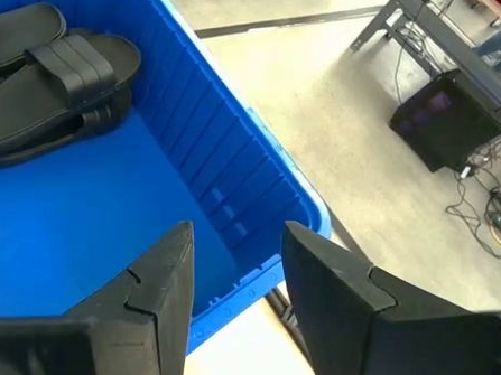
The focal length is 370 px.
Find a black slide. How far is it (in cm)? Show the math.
Location: (72, 82)
Opposite edges: (36, 48), (59, 133)
Span in the image = sqrt((59 - 36)^2 + (133 - 48)^2) = 88 px
Physical span: about 11.7 cm
Depth = focal length * physical span / span in the image = 370 * 11.7 / 88 = 49.2 cm
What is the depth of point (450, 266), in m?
2.099
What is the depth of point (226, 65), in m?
2.271
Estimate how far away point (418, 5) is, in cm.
252.6
